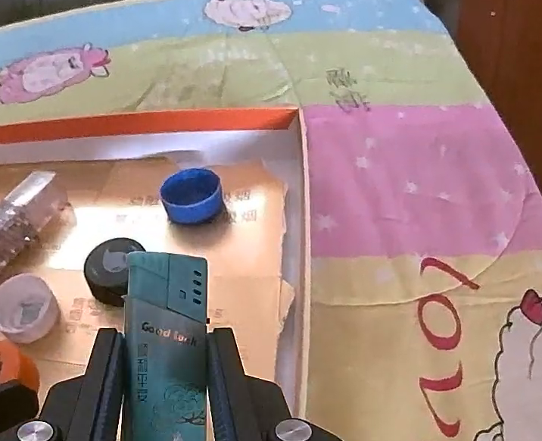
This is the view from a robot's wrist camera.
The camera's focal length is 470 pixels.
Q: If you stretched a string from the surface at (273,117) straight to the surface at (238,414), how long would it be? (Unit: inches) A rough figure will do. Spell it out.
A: Seven inches.
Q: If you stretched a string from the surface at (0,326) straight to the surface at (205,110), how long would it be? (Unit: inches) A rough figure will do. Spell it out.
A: Six inches.
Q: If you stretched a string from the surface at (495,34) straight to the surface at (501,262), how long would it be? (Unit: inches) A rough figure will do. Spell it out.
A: Twenty-seven inches.
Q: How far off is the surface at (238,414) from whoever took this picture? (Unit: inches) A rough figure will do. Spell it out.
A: Three inches.
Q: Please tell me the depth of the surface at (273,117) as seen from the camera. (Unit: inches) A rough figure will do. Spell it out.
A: Ten inches.
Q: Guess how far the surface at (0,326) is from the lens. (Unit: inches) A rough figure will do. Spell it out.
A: Seven inches.
